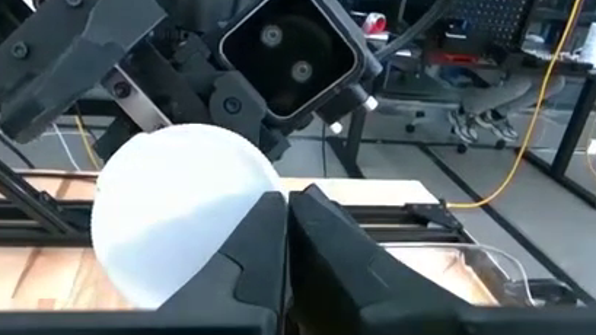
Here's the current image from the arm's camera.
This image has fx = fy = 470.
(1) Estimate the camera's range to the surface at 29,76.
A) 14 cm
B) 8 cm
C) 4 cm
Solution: A
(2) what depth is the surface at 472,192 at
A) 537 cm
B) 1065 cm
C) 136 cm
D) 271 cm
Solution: D
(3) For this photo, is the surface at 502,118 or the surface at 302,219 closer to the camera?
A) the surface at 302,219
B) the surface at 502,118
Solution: A
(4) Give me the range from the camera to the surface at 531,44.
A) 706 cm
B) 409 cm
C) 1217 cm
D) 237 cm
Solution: D
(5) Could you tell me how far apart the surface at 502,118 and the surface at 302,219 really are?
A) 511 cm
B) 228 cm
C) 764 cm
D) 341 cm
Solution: D
